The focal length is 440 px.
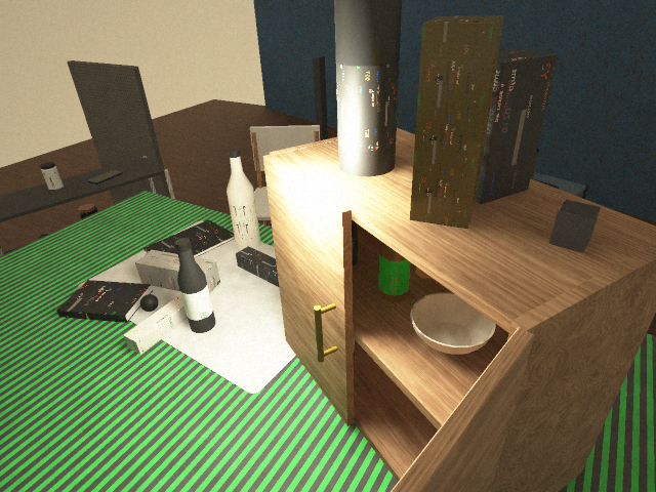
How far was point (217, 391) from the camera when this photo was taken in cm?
86.9

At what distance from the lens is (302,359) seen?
90.0cm

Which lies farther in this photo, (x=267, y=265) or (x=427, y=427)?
(x=267, y=265)

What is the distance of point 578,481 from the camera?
27.14 inches

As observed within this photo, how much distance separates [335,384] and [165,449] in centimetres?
31.9

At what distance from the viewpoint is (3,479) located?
730mm

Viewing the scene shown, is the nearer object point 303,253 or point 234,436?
point 303,253

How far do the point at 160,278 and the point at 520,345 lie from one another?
0.997m

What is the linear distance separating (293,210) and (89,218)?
114.9 cm

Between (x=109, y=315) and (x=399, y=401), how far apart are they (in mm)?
711

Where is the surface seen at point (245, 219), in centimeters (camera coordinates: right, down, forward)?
(-23.7, -7.5, 125.3)

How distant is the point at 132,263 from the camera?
127.2 cm

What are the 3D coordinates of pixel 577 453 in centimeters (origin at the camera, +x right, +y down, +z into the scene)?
(36.2, 30.1, 63.1)

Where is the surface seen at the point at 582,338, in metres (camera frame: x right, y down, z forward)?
(0.255, 0.093, 0.437)

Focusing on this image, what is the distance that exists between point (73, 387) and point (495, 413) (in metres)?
0.865

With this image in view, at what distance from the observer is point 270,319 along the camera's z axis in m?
1.042

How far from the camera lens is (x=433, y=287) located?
75.7 cm

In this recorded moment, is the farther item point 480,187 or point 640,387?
point 640,387

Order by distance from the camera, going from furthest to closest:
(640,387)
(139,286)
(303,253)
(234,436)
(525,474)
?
(139,286), (640,387), (234,436), (303,253), (525,474)

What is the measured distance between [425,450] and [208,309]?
31.17 inches

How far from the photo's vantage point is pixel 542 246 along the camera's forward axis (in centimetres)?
47.1

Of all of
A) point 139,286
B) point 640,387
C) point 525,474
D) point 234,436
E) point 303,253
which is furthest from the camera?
point 139,286

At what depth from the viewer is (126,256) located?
131.2cm
